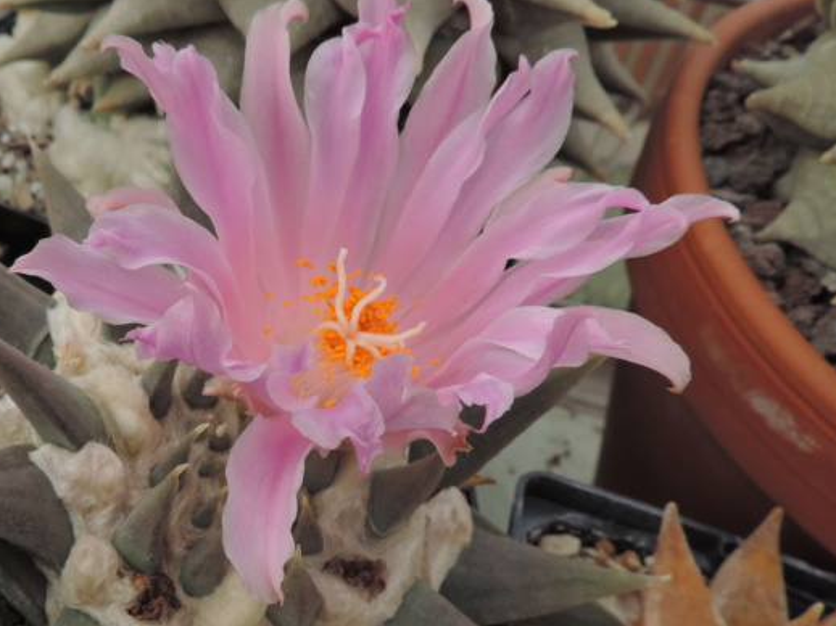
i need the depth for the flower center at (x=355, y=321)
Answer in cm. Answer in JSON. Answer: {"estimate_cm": 22.4}
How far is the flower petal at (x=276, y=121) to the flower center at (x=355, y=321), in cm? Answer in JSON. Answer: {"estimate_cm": 2.9}
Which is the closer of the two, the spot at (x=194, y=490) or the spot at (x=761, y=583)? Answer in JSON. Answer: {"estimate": "spot at (x=194, y=490)"}
